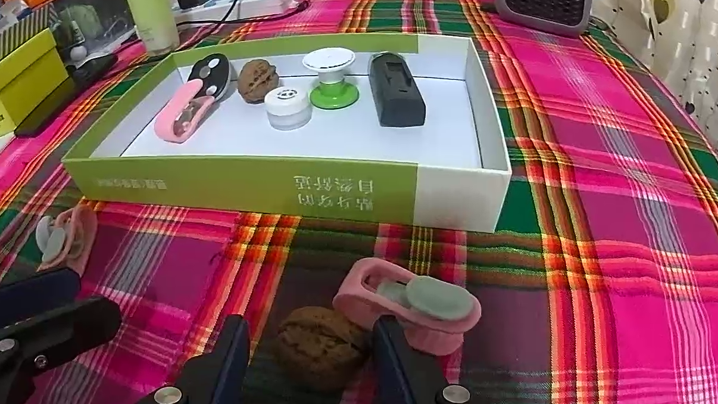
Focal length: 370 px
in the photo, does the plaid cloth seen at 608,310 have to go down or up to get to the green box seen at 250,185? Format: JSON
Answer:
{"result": "up"}
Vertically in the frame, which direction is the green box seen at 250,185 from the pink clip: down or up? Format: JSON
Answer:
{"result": "up"}
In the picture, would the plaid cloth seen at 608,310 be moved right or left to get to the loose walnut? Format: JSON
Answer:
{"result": "left"}
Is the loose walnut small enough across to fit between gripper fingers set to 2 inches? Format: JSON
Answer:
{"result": true}
